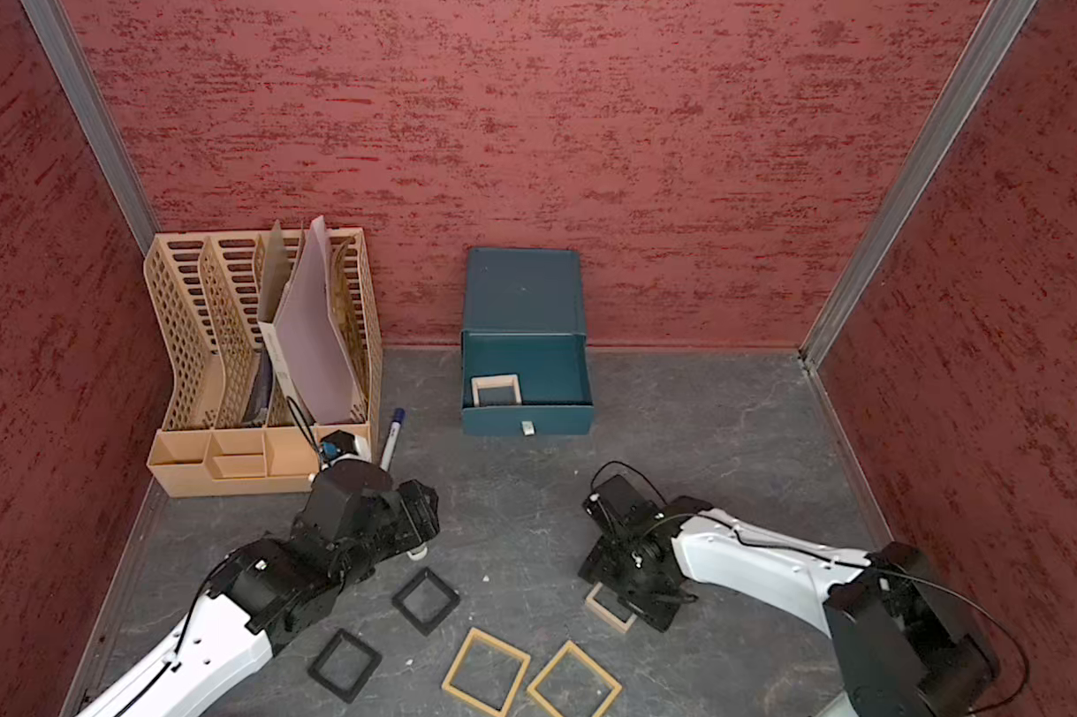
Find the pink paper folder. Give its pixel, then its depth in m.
(313, 324), 0.854 m
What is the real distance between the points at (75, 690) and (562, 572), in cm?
70.1
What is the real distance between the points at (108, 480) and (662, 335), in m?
1.00
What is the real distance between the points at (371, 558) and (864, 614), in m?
0.45
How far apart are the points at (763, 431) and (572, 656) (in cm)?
54.0
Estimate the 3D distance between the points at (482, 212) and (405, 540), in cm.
58.8
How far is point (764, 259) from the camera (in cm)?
110.5
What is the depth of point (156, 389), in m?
1.10
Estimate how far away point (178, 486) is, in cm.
101.7
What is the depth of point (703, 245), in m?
1.09
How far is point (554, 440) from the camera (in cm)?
110.6
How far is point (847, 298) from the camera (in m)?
1.16
